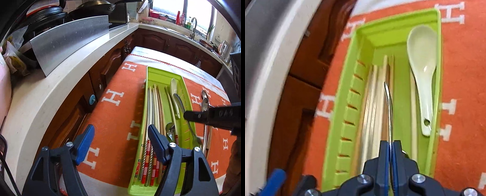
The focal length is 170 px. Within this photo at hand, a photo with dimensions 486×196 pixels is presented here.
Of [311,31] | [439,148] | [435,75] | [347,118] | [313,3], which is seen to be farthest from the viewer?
[311,31]

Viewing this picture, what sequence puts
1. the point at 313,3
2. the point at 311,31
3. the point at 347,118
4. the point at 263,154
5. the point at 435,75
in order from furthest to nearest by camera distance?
the point at 311,31, the point at 313,3, the point at 263,154, the point at 347,118, the point at 435,75

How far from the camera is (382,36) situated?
21.9 centimetres

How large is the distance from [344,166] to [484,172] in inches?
6.19

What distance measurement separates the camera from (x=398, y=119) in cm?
19.1

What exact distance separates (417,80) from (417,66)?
16mm

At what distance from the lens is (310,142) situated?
0.897 ft

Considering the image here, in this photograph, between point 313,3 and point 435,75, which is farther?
point 313,3

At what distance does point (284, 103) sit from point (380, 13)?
24.3 cm

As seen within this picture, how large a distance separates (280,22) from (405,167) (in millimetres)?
361

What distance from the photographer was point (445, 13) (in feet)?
0.641

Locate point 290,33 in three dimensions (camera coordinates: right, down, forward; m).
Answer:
(-0.141, -0.118, 0.276)

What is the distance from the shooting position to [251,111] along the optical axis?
10.21 inches

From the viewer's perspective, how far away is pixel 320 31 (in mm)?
350

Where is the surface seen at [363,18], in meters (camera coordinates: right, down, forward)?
(-0.007, -0.146, 0.291)

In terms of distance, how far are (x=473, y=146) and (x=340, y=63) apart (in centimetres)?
23.7

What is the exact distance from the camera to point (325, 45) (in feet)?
1.210

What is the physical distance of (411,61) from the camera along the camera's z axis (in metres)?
0.176

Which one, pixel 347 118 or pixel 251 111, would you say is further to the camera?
pixel 251 111

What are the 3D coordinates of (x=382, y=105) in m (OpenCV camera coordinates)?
(0.020, 0.009, 0.203)

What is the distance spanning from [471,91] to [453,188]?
0.103 meters

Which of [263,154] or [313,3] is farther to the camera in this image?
[313,3]

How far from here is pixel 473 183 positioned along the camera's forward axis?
0.122 meters
